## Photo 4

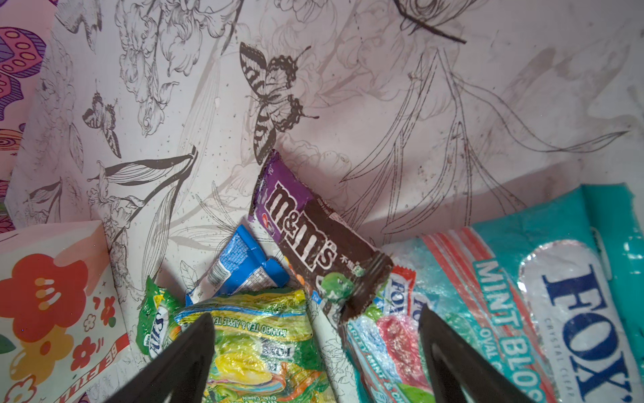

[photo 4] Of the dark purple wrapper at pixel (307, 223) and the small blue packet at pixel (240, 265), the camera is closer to the dark purple wrapper.
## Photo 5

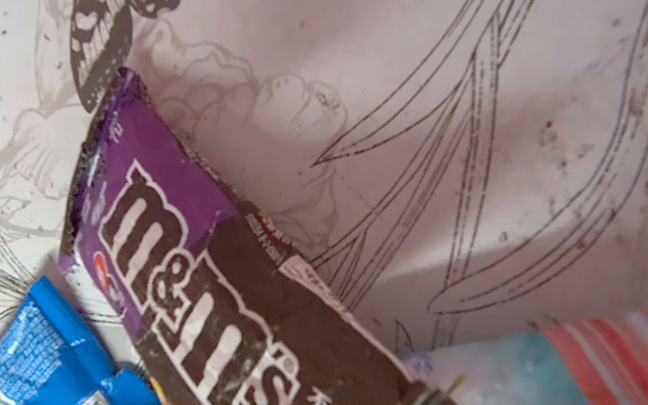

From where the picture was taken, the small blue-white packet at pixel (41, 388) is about 17.8 cm away.
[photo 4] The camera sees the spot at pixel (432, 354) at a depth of 8.6 cm.
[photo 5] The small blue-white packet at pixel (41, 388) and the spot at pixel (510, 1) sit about 17.4 cm from each other.
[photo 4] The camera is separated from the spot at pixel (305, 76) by 16.6 cm.
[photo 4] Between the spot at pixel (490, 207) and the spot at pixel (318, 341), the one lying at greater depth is the spot at pixel (318, 341).
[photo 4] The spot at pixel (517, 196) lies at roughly 12.5 cm from the camera.
